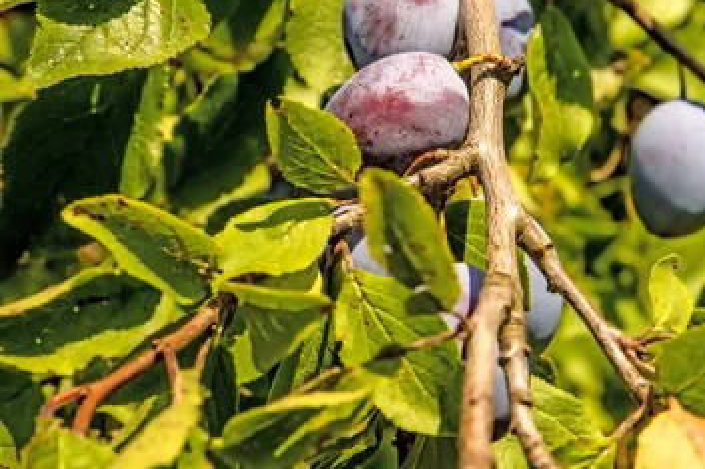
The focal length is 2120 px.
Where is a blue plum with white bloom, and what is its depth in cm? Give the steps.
Location: (680, 168)
Endpoints: (674, 238), (688, 102)
Apparent span = sqrt((688 - 674)^2 + (238 - 102)^2) = 137 px
Real span ≈ 3.9 cm
Distance from the camera = focal length * real span / apparent span = 2120 * 3.9 / 137 = 60.4 cm
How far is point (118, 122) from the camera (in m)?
0.571
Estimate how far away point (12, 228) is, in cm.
58.0
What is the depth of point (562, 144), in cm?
59.0
